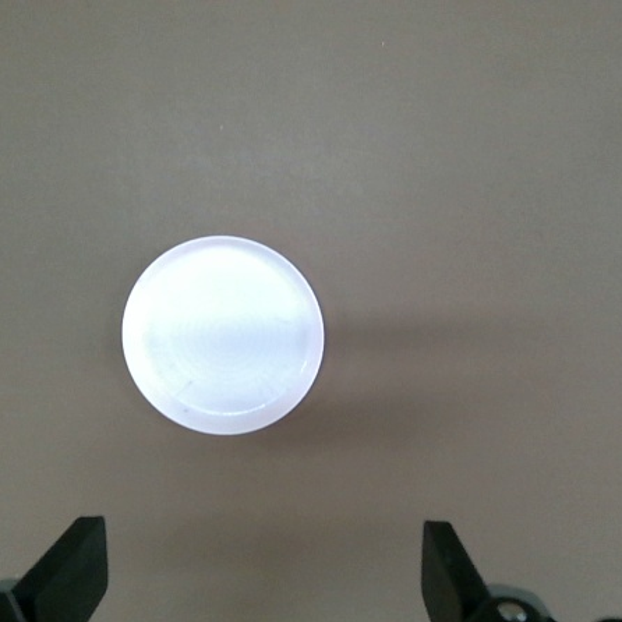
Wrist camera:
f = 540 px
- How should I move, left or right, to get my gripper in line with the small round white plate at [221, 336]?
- Left
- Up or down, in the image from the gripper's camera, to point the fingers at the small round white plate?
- Up
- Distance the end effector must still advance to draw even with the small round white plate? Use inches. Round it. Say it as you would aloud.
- Fourteen inches
